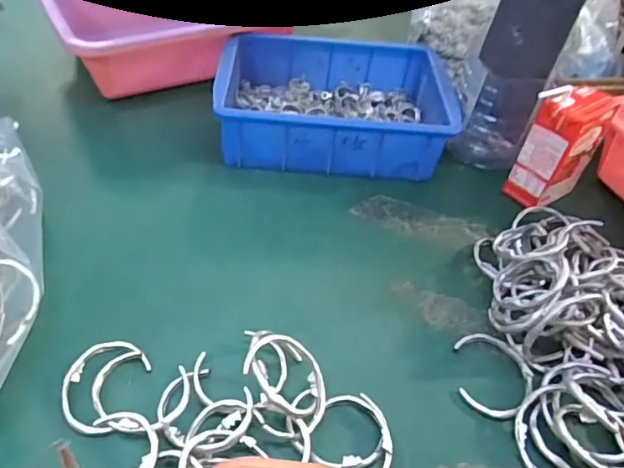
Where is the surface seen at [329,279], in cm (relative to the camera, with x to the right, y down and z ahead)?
(1.4, 3.9, 43.7)

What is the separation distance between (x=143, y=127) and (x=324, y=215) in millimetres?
237

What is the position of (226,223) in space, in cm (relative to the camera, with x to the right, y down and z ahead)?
(-7.9, -1.0, 46.8)

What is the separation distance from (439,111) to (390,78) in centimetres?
10.7

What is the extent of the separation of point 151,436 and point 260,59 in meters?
0.45

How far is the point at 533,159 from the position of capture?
504mm

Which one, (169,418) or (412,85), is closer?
(169,418)

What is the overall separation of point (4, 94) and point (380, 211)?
0.45 metres

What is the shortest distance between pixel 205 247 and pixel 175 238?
0.03m

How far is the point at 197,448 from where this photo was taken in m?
0.31

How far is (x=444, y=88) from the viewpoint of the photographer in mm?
546

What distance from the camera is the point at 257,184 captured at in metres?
0.51

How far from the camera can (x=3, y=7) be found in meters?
0.72

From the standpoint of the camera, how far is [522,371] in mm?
394

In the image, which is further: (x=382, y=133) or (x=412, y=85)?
(x=412, y=85)

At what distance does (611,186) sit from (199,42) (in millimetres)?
474

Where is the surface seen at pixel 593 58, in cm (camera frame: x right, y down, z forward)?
(34.5, -21.6, 65.6)

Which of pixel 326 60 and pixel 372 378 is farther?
pixel 326 60

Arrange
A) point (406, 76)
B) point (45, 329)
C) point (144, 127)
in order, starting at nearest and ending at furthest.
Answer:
point (45, 329)
point (144, 127)
point (406, 76)

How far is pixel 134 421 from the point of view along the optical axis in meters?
0.32

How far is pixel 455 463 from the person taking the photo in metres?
0.34

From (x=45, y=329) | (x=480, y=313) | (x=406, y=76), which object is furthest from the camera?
(x=406, y=76)

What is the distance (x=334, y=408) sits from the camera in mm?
361
